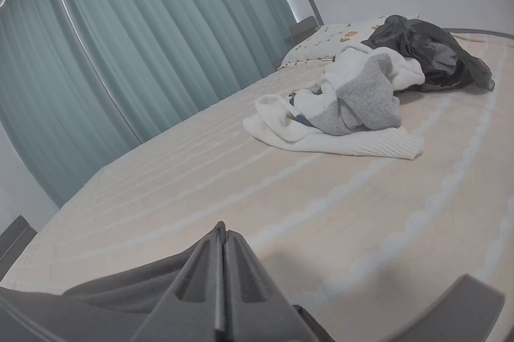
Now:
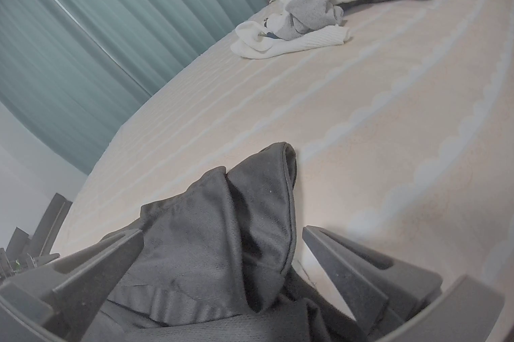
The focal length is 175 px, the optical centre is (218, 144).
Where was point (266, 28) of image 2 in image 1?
[294, 107]
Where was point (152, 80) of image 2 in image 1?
[146, 127]
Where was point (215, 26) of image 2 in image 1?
[220, 84]
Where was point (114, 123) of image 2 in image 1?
[97, 161]
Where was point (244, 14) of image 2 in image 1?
[251, 78]
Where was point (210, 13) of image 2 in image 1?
[217, 70]
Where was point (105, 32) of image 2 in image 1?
[109, 66]
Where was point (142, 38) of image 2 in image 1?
[144, 81]
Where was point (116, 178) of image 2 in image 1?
[73, 252]
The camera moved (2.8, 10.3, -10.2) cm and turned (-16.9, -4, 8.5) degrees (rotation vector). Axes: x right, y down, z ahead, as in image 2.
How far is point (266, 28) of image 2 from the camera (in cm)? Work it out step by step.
Same point in image 1: (294, 107)
Lens distortion: too large to triangulate
Depth ≈ 35.7 cm
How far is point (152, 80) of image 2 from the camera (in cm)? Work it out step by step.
Same point in image 1: (146, 127)
Lens distortion: small
Corrected for the turn = (146, 127) rotated by (16.9, 4, -8.5) degrees = (150, 84)
Parallax in y = 84 − 80 = 4 px, too small to triangulate
Depth ≈ 150.8 cm
